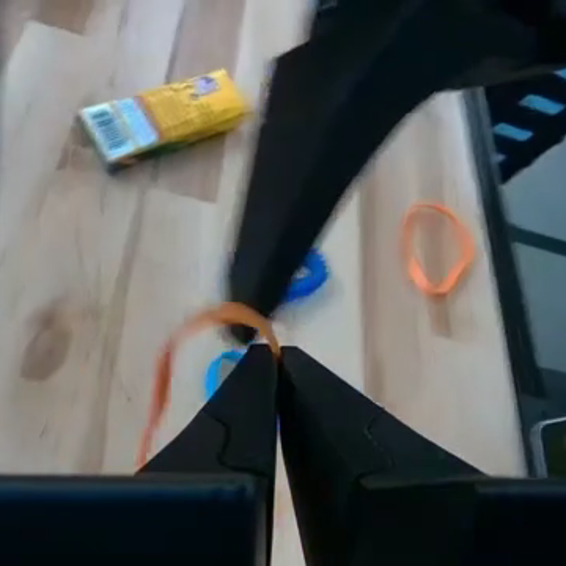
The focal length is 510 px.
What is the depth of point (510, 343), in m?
0.30
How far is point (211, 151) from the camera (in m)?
0.30
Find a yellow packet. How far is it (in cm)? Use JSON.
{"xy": [147, 124], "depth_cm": 28.0}
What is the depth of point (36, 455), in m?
0.21
